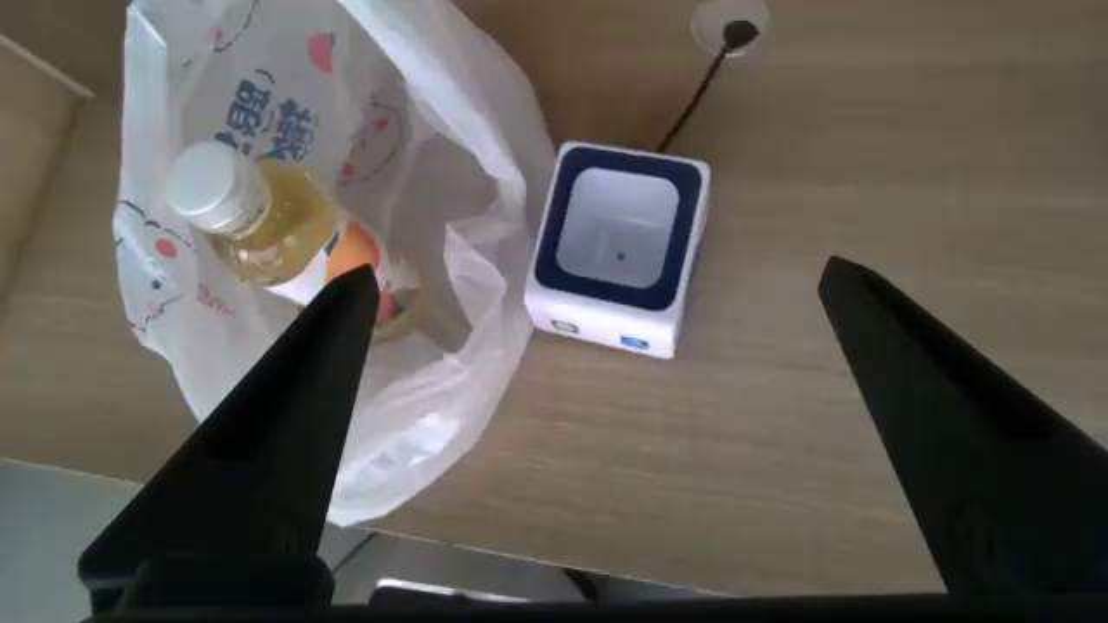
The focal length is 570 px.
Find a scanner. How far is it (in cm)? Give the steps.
Position in the image: (618, 251)
Edges: (594, 342), (638, 151)
Size in the image = √((638 − 594)² + (342 − 151)²) = 196 px
True size ≈ 11.7 cm
Depth = focal length × true size / size in the image = 570 × 11.7 / 196 = 34.0 cm
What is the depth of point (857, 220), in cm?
36.0
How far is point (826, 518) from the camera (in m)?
0.32
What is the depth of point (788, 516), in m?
0.32
